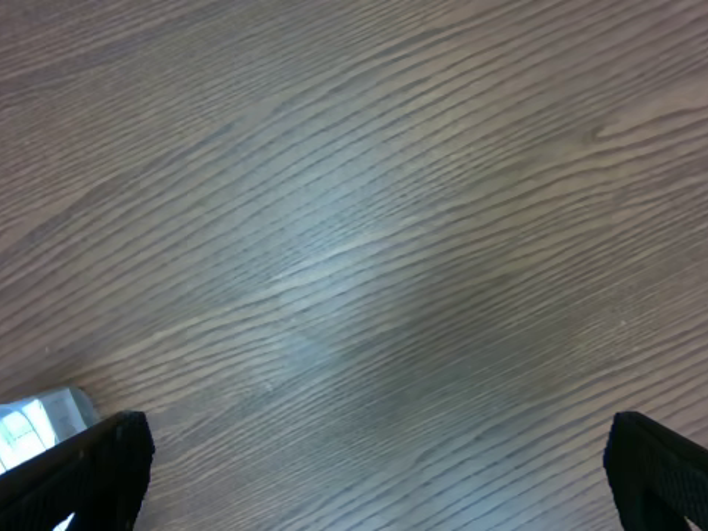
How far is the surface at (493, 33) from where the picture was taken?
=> 350 millimetres
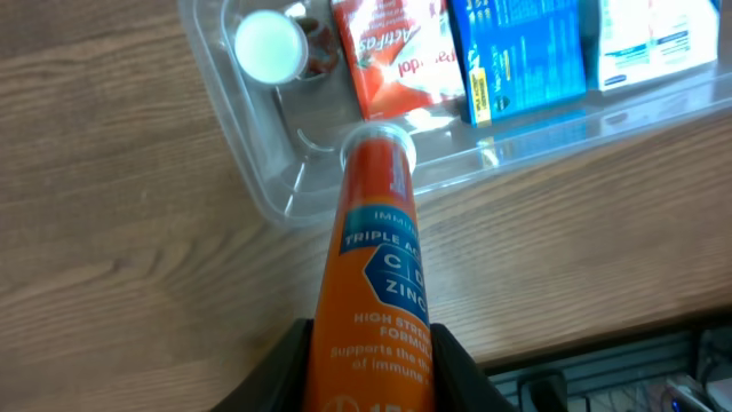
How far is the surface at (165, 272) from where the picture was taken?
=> 324 millimetres
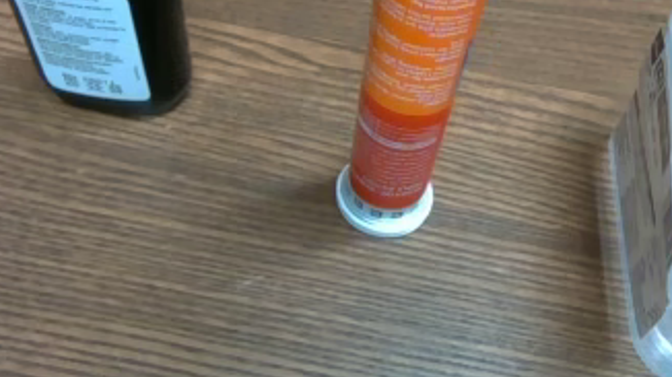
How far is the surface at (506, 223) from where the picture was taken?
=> 241 millimetres
